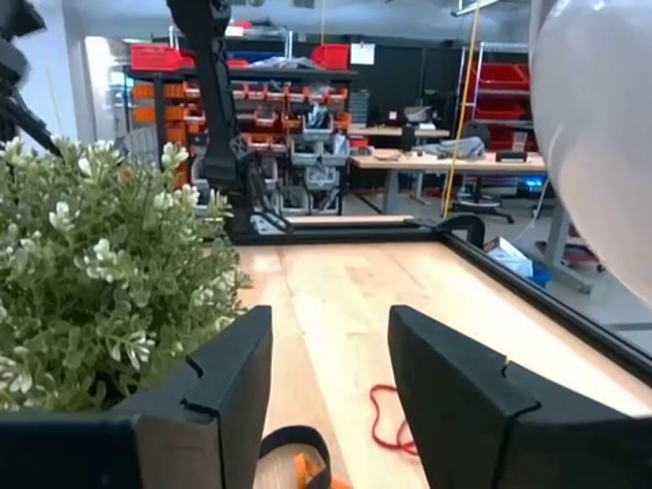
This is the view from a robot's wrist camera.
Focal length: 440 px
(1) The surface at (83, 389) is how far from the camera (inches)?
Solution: approx. 6.7 in
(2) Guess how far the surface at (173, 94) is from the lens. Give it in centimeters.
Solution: approx. 238.2 cm
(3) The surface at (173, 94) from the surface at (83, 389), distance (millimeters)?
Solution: approx. 2504 mm
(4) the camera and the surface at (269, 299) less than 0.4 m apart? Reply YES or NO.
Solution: NO
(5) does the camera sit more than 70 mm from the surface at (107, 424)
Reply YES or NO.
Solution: NO
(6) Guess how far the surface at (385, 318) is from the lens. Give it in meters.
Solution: approx. 0.528 m
